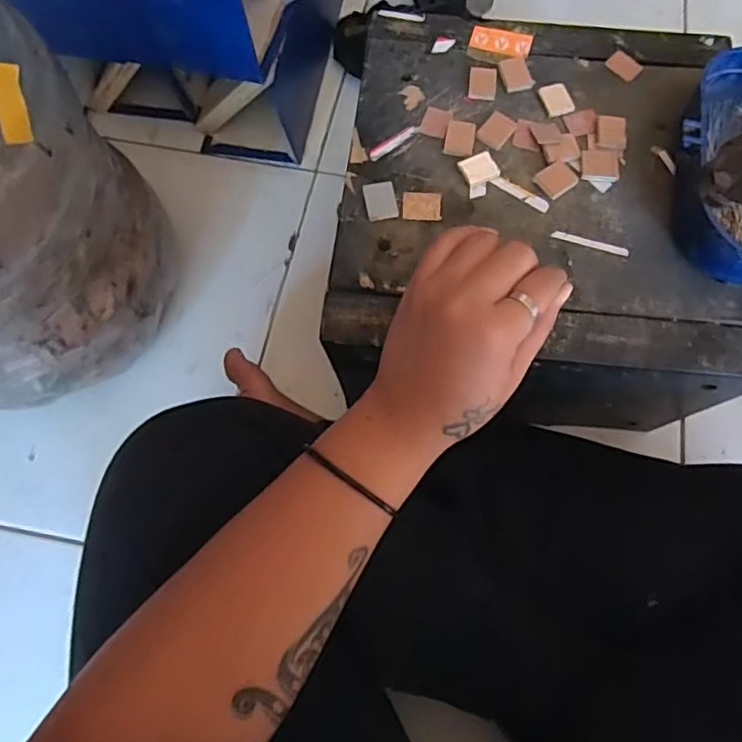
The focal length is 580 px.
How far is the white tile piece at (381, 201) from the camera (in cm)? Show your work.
Edges: (377, 182), (384, 220)
Real size ≈ 2.6 cm
Size in the image = √((384 − 377)² + (220 − 182)²) = 39 px
Distance from the camera = focal length × real size / size in the image = 580 × 2.6 / 39 = 38.7 cm
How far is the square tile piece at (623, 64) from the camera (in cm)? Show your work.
Edges: (610, 56), (637, 76)
Real size ≈ 2.5 cm
Size in the image = √((637 − 610)² + (76 − 56)²) = 34 px
Distance from the camera = focal length × real size / size in the image = 580 × 2.5 / 34 = 42.6 cm
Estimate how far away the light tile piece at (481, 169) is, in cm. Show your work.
Edges: (463, 176), (496, 163)
Real size ≈ 2.4 cm
Size in the image = √((496 − 463)² + (176 − 163)²) = 35 px
Distance from the camera = focal length × real size / size in the image = 580 × 2.4 / 35 = 39.8 cm
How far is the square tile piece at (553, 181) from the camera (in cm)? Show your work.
Edges: (540, 189), (572, 168)
Real size ≈ 2.6 cm
Size in the image = √((572 − 540)² + (189 − 168)²) = 38 px
Distance from the camera = focal length × real size / size in the image = 580 × 2.6 / 38 = 39.7 cm
